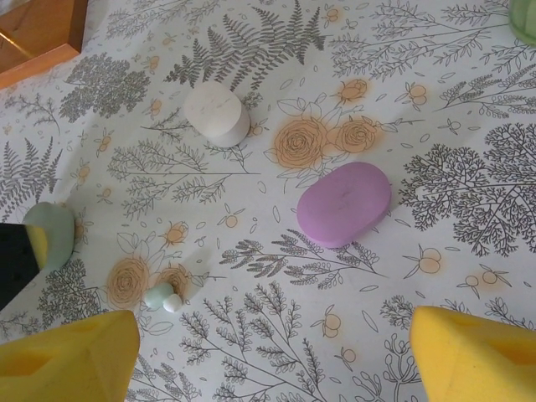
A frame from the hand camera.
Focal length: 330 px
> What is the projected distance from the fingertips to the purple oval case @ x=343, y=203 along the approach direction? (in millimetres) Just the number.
104
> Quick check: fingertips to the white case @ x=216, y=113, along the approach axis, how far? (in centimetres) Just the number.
18.4
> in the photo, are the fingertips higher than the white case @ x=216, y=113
no
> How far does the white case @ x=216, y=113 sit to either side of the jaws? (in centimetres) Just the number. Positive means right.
-4.1
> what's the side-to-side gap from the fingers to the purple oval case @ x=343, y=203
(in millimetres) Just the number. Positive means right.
43
